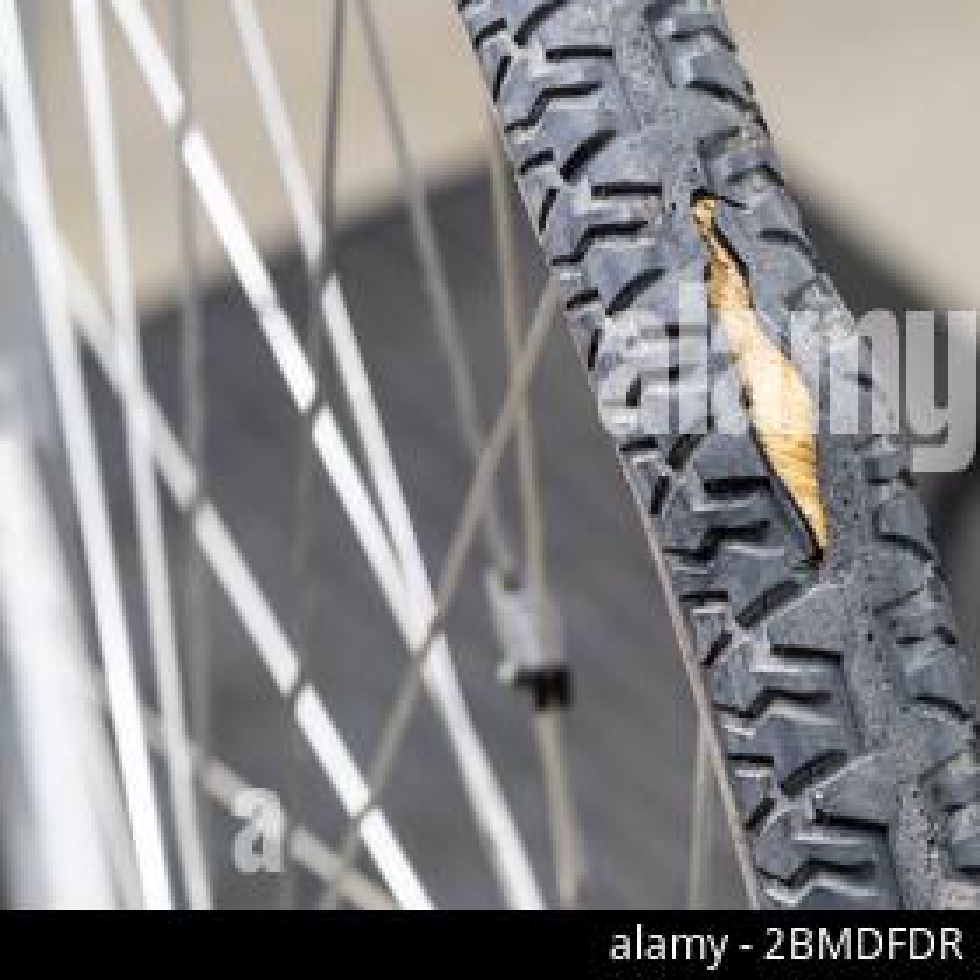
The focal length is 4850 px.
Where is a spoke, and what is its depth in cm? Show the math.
Location: (537, 547)
Opposite edges: (495, 141), (572, 904)
Size in pixels = sqrt((572 - 495)^2 + (904 - 141)^2) = 767 px
Real size: about 12.5 cm
Depth = focal length * real size / size in pixels = 4850 * 12.5 / 767 = 79.0 cm
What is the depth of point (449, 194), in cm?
120.5
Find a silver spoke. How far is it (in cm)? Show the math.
Location: (250, 603)
Opposite edges: (68, 260), (418, 904)
Size in pixels = sqrt((418 - 68)^2 + (904 - 260)^2) = 733 px
Real size: about 13.4 cm
Depth = focal length * real size / size in pixels = 4850 * 13.4 / 733 = 88.7 cm
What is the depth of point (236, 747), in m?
1.046
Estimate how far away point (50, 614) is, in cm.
93.6
